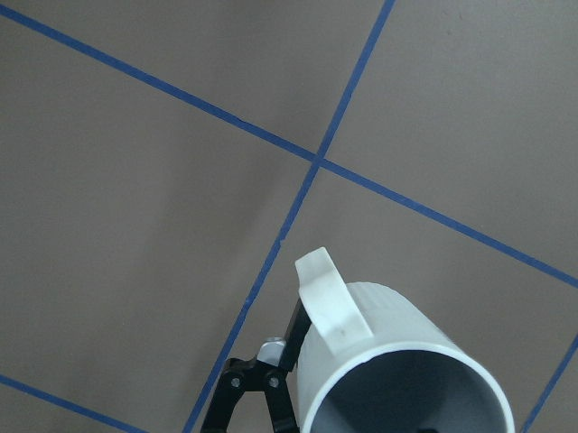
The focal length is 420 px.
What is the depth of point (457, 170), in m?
0.48
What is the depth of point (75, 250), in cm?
48.1
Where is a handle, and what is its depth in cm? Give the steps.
Location: (338, 319)
Edges: (308, 312), (348, 290)
Size in pixels = √((348 − 308)² + (312 − 290)²) = 46 px
Physical size ≈ 2.0 cm
Depth = focal length × physical size / size in pixels = 420 × 2.0 / 46 = 18.3 cm
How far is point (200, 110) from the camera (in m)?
0.46
